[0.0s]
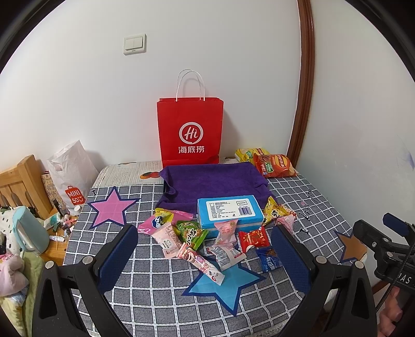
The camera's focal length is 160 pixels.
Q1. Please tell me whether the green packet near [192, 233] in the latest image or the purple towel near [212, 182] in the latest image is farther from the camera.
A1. the purple towel

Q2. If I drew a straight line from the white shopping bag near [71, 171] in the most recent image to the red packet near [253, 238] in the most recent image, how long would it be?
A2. around 26 inches

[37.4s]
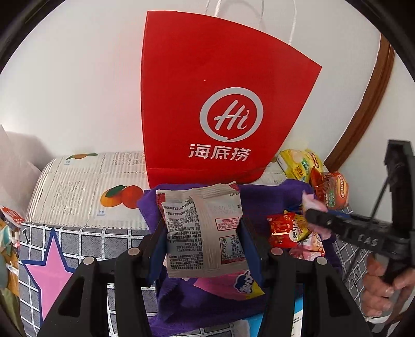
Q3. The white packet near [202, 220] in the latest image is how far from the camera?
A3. around 4 inches

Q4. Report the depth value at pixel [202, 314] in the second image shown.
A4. around 6 inches

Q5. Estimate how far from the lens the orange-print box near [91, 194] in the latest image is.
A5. around 9 inches

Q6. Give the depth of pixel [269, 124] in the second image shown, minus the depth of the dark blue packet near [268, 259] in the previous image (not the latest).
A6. -4 inches

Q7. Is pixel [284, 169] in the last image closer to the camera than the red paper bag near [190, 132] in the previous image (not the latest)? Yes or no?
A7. yes

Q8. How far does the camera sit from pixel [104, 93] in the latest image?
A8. around 9 inches

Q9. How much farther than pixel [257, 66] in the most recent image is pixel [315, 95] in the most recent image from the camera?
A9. around 6 inches

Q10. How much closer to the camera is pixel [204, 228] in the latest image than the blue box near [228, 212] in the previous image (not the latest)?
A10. 10 inches

